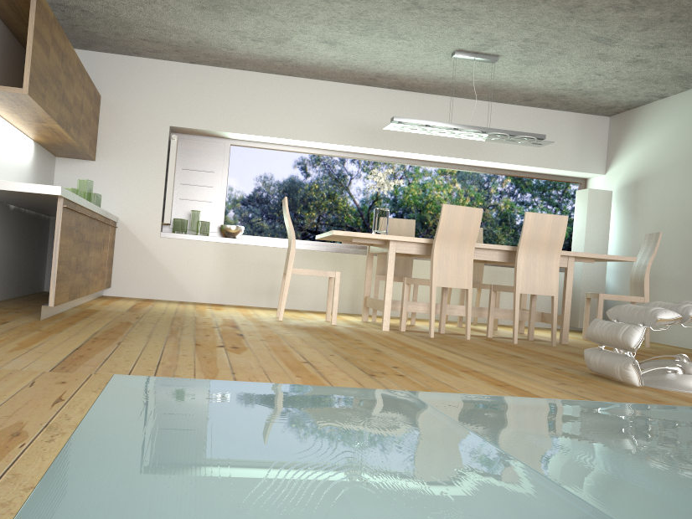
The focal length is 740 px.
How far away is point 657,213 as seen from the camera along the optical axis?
753 cm

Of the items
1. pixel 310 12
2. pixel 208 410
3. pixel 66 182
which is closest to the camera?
pixel 208 410

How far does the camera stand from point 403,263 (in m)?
7.31

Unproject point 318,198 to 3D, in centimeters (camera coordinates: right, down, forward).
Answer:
(-31, -68, 831)

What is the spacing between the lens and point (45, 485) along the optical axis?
137 centimetres

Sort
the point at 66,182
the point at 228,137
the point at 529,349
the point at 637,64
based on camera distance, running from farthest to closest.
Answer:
the point at 228,137, the point at 66,182, the point at 637,64, the point at 529,349

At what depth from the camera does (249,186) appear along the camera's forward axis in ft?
26.7

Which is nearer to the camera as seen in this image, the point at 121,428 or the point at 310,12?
the point at 121,428

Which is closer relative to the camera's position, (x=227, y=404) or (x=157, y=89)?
(x=227, y=404)

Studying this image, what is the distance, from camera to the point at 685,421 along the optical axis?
276 cm

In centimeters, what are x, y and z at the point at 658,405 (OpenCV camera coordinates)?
(128, 60, 310)

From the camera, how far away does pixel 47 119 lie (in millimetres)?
5205

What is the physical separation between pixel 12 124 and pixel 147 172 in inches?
80.3

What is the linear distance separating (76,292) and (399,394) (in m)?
3.26

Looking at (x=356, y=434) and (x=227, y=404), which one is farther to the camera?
(x=227, y=404)

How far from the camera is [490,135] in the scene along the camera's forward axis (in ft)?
21.3

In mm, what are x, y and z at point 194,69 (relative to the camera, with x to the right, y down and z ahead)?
(-1559, -1956, 7607)

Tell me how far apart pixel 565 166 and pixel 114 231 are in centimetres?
497

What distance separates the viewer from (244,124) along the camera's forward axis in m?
7.71

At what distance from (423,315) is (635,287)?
224cm

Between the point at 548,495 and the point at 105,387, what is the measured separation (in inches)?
57.3

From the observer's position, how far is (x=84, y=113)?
21.3 feet

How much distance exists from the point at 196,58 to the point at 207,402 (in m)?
5.73
